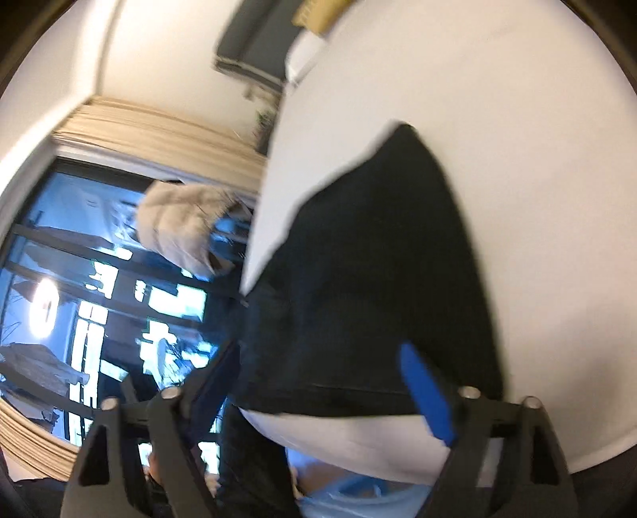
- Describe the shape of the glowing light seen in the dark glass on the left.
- The glowing light is an oval ring.
- Need to know how much deeper the spot at pixel (234, 224) is than the spot at pixel (380, 124). Round it.
- 121 centimeters
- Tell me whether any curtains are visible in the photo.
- Yes, there are.
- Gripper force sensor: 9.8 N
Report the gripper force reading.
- The gripper force reading is 9.8 N.
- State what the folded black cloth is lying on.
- The folded black cloth is lying on a white bed-like surface.
